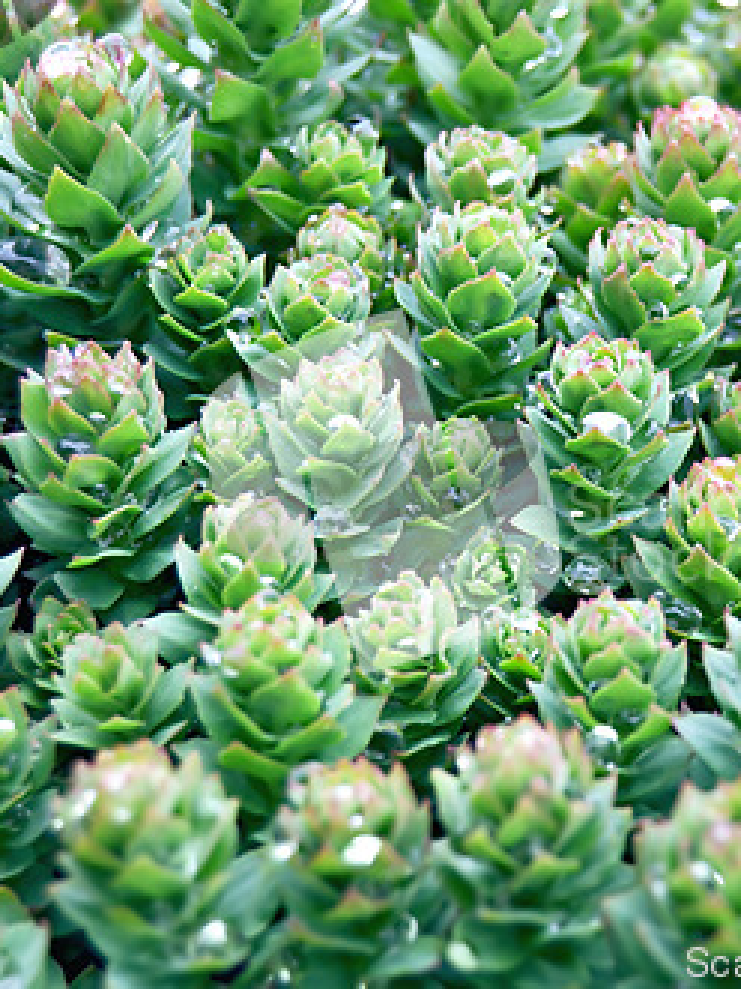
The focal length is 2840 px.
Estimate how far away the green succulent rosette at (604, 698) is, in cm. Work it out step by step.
Edges: (635, 599), (635, 813)
True span ≈ 2.2 cm
Span in the image = 813 - 599 = 214 px
Depth = focal length · true span / span in the image = 2840 · 2.2 / 214 = 29.2 cm
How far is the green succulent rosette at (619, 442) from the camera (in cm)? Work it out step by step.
Edges: (607, 338), (607, 582)
True span ≈ 2.7 cm
Span in the image = 582 - 338 = 244 px
Depth = focal length · true span / span in the image = 2840 · 2.7 / 244 = 31.4 cm
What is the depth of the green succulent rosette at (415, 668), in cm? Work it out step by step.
Edges: (413, 571), (413, 763)
True span ≈ 2.0 cm
Span in the image = 763 - 571 = 192 px
Depth = focal length · true span / span in the image = 2840 · 2.0 / 192 = 29.6 cm
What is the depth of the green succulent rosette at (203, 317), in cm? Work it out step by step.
Edges: (194, 227), (190, 417)
True span ≈ 2.2 cm
Span in the image = √((194 - 190)² + (417 - 227)²) = 190 px
Depth = focal length · true span / span in the image = 2840 · 2.2 / 190 = 32.9 cm
